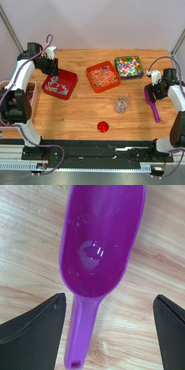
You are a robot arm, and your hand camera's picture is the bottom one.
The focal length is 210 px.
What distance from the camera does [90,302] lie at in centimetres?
21.5

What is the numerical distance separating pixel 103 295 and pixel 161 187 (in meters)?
0.115

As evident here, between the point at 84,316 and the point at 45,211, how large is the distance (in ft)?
0.369

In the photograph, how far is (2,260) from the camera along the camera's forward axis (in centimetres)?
21.4

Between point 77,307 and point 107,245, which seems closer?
point 107,245

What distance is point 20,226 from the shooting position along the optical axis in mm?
201

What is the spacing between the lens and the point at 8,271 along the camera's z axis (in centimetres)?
21.9

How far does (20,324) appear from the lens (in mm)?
93

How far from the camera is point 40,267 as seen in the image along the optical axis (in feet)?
0.717

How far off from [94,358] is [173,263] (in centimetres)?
15.6

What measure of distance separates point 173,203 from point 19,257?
0.161m

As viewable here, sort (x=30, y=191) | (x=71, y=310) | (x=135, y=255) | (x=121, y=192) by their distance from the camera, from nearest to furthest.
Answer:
(x=121, y=192) < (x=30, y=191) < (x=135, y=255) < (x=71, y=310)

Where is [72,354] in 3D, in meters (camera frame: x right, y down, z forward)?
(-0.024, 0.091, 0.252)

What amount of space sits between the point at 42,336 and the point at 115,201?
0.121 metres

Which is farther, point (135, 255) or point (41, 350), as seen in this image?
point (135, 255)

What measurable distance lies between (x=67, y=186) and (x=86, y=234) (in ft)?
0.156

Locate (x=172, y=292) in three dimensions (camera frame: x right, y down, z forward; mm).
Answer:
(93, 18, 237)

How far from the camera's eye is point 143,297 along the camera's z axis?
9.40 inches

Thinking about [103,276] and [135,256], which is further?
[135,256]

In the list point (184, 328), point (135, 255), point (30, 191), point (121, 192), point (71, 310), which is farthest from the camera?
point (71, 310)

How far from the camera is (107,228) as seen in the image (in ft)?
0.599

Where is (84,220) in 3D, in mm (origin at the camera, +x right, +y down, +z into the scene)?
(-7, -48, 178)

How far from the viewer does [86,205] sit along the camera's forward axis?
6.74 inches
